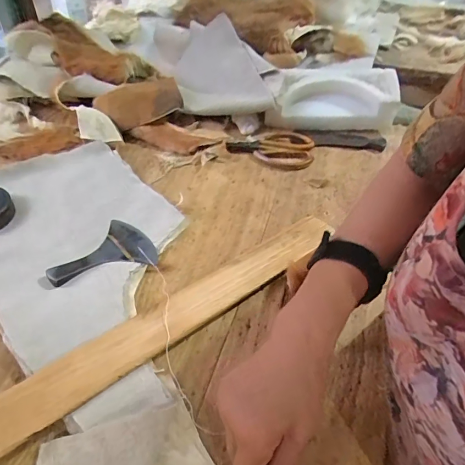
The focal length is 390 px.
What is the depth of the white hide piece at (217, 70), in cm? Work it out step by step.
Edge pixels: (174, 68), (272, 68)
True size ≈ 18.5 cm
Size in pixels = 272 - 174 = 98 px
Depth = focal length * true size / size in pixels = 390 * 18.5 / 98 = 73.6 cm
